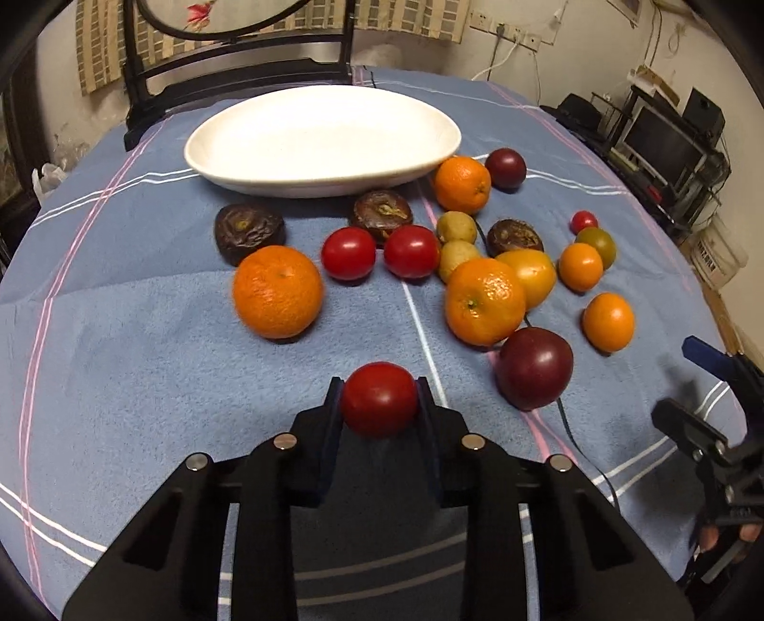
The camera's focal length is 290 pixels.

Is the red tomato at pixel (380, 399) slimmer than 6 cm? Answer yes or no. Yes
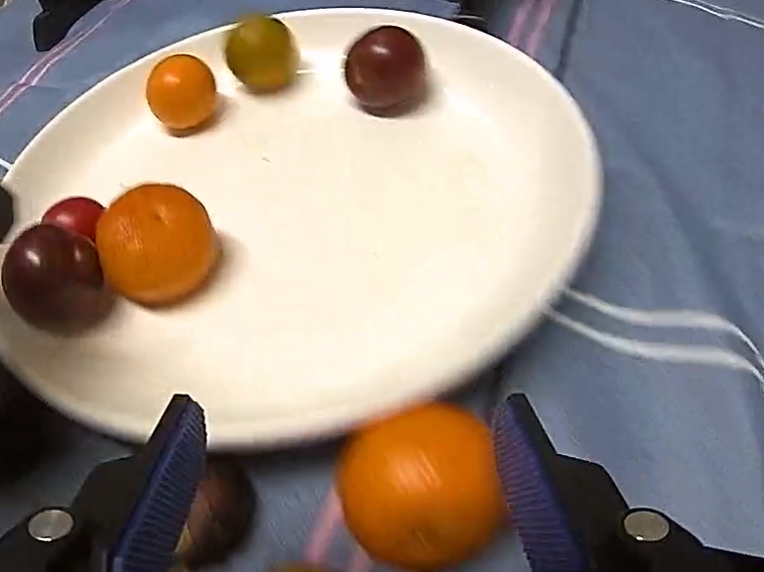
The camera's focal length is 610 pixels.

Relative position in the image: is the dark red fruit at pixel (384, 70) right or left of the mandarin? Right
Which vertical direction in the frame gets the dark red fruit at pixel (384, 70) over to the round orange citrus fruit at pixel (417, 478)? Down
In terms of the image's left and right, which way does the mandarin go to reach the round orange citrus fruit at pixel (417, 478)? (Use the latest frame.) Right
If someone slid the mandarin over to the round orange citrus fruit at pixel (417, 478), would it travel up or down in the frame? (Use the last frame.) Down
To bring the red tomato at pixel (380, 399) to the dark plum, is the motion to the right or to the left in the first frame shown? Right
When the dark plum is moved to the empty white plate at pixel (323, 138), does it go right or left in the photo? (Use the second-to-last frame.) Left
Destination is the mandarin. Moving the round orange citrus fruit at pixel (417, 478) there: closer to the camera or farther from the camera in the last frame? Farther
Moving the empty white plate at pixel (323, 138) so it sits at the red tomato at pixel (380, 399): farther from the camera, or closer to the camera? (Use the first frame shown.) Closer
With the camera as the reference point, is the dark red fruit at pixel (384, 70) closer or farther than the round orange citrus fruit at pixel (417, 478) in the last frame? Farther
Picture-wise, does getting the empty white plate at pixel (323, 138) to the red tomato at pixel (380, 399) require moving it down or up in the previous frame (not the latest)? Down
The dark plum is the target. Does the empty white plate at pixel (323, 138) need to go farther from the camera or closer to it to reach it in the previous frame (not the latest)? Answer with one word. Closer
